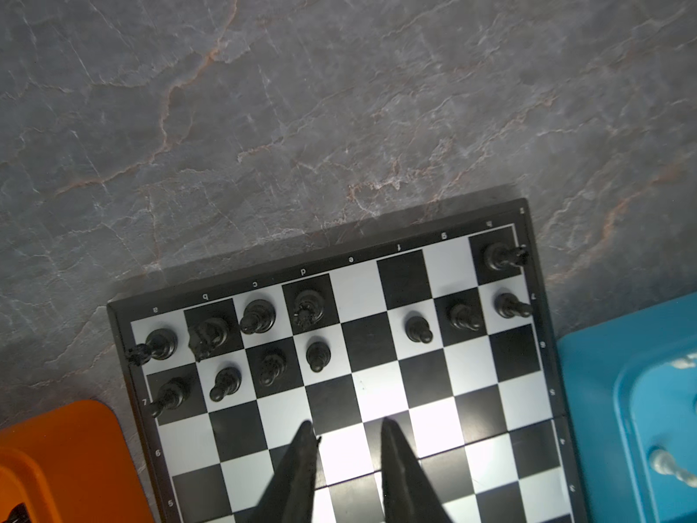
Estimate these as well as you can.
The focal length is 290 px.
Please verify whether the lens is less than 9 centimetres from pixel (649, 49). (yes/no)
No.

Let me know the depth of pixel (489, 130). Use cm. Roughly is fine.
About 21 centimetres.

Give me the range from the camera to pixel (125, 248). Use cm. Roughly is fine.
About 20 centimetres.

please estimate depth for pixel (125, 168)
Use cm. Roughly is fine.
About 20 centimetres.

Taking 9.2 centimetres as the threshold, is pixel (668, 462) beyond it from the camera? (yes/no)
Yes.

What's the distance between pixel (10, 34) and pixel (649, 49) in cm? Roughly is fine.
About 44 centimetres.

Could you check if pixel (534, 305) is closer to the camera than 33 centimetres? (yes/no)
Yes.

